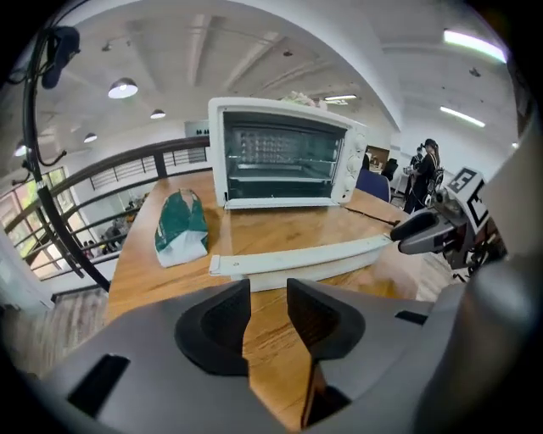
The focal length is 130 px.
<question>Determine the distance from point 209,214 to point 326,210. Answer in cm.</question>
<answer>34.0cm</answer>
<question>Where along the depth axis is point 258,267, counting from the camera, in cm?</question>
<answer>13.5cm</answer>
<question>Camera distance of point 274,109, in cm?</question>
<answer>21.9cm</answer>
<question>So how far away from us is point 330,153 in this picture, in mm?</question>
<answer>351mm</answer>
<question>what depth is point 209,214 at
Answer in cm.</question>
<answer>32.7cm</answer>
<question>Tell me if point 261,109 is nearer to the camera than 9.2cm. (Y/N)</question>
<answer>N</answer>
